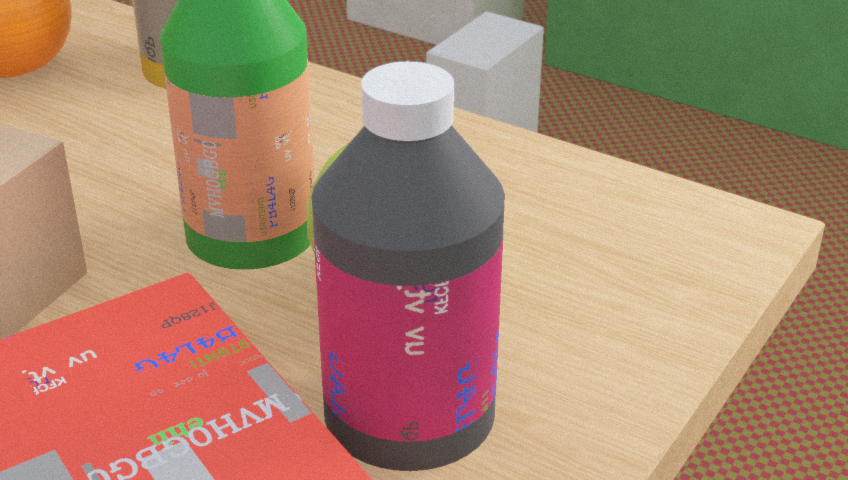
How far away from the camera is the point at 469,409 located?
455 mm

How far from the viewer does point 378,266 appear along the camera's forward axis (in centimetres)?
41.1

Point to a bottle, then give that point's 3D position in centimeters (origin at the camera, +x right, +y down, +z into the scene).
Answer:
(408, 278), at (-0.5, 1.3, 41.2)

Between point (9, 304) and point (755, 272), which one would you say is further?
point (755, 272)

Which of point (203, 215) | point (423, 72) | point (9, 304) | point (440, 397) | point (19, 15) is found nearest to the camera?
point (423, 72)

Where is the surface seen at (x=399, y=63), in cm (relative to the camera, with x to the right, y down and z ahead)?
(-0.8, -5.9, 41.9)

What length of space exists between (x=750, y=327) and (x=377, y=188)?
0.205 m

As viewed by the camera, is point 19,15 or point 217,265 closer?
point 217,265

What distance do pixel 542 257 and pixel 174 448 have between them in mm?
206

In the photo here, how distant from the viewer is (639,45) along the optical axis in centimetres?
250.4

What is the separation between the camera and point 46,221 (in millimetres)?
525

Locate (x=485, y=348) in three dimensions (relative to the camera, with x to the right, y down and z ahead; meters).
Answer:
(0.022, 0.038, 0.447)

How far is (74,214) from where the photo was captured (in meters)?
0.542

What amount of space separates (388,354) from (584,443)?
0.302 feet

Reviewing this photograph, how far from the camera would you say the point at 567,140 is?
2.399 m

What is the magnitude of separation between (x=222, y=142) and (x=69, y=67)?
0.240m

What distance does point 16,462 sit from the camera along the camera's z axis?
0.431m

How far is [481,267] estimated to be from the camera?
42.3 centimetres
